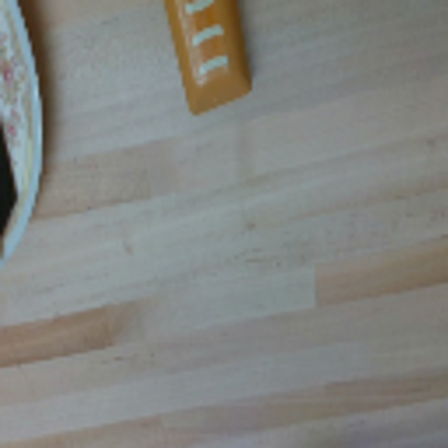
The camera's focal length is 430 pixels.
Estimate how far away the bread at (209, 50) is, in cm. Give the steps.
True size ≈ 4.3 cm
Opposite edges: (181, 57), (242, 43)
Size in pixels = sqrt((242 - 181)^2 + (57 - 43)^2) = 63 px
Depth = focal length * true size / size in pixels = 430 * 4.3 / 63 = 29.3 cm
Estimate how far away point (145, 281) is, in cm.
39.0
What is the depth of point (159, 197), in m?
0.36
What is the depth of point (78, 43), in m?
0.32
